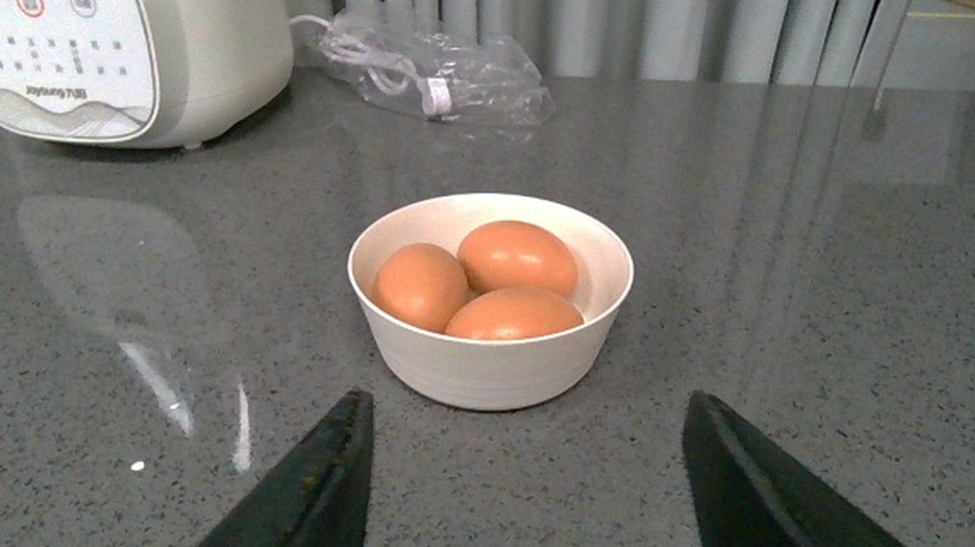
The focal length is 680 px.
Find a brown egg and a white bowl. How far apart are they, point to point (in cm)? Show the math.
Brown egg: at (520, 311), depth ≈ 25.8 cm
White bowl: at (479, 375), depth ≈ 25.0 cm
Difference across the image ≈ 2.8 cm
Depth difference = 25.8 - 25.0 = 0.8 cm
Distance = √(difference across the image² + depth difference²) = √(2.8² + 0.8²) = 2.9 cm
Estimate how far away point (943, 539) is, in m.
0.223
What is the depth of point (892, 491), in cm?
24.1
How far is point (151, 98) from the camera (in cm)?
44.4
